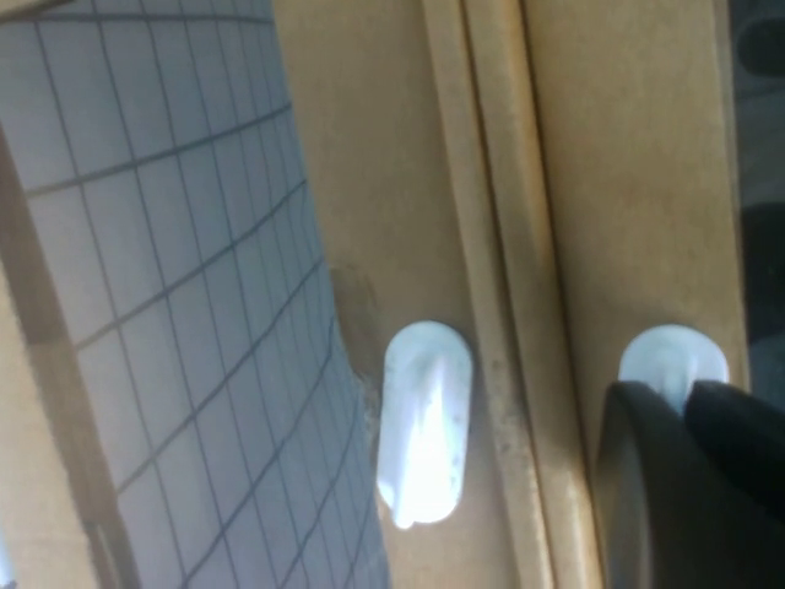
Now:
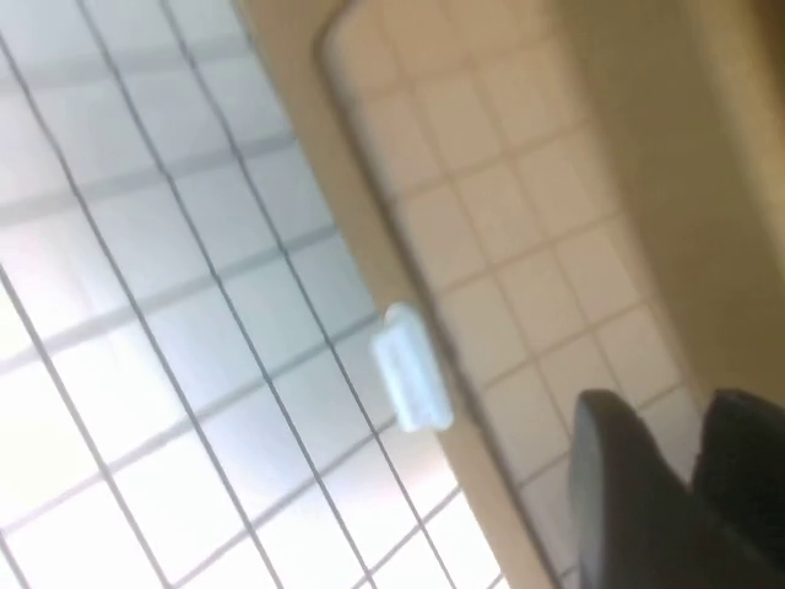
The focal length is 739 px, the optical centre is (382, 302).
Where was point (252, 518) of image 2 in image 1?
out of view
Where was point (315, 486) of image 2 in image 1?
out of view
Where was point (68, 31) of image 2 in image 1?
out of view
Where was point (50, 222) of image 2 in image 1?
out of view
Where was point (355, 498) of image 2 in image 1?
out of view
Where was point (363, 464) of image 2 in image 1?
out of view
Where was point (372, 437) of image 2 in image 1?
out of view
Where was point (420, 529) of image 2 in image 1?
out of view
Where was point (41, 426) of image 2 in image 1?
out of view
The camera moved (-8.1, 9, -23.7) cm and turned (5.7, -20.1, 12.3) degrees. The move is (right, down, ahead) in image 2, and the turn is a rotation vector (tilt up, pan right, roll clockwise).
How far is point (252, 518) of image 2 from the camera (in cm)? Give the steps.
Match in image 1: out of view, so can't triangulate
Estimated depth ≈ 30.7 cm
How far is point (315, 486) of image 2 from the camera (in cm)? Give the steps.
Match in image 1: out of view, so can't triangulate
Estimated depth ≈ 33.0 cm
